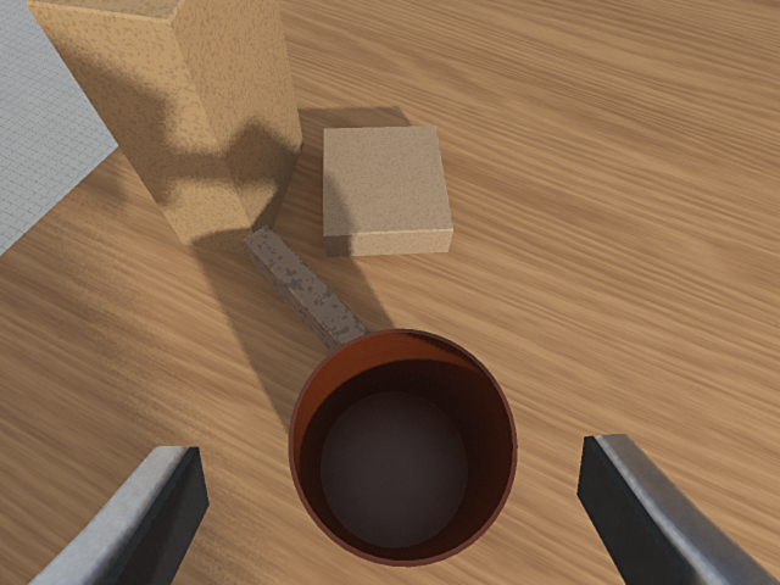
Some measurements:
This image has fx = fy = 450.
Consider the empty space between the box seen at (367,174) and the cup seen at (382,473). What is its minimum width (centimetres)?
7.3

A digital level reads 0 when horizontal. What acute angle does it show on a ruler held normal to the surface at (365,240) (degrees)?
1

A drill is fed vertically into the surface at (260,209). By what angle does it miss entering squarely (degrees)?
90

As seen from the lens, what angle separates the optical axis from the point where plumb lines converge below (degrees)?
28

